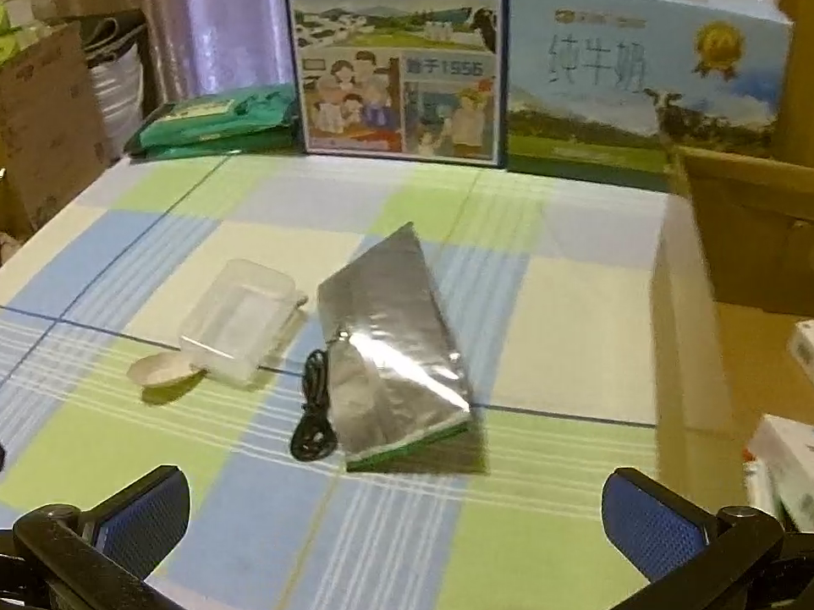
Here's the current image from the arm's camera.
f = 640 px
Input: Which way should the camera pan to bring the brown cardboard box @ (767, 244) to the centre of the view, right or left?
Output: right
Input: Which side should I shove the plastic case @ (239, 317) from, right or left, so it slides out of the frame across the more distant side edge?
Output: left
